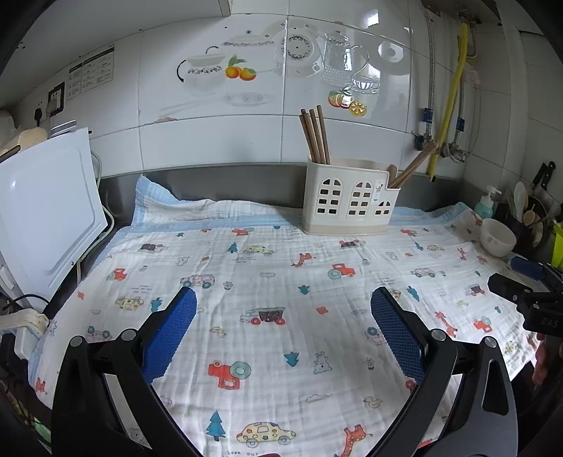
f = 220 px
Q: Tell me the distance between the camera and the point at x=340, y=108. Roughly is fine.
A: 17 inches.
Q: What is the depth value of the point at x=425, y=73? Roughly is fine.
A: 15 inches.
Q: Quick one: the point at x=298, y=355 or the point at x=347, y=189, which is farther out from the camera?
A: The point at x=347, y=189.
Q: camera to the point at x=391, y=196 distance pls
Roughly is fine.
A: 16 inches.
Q: How far off is the point at x=388, y=214 from whoever took this picture? Roughly is fine.
A: 17 inches.
Q: Estimate the real-world distance between the point at x=320, y=122 and the point at x=298, y=355. Roughly is fine.
A: 12 inches.
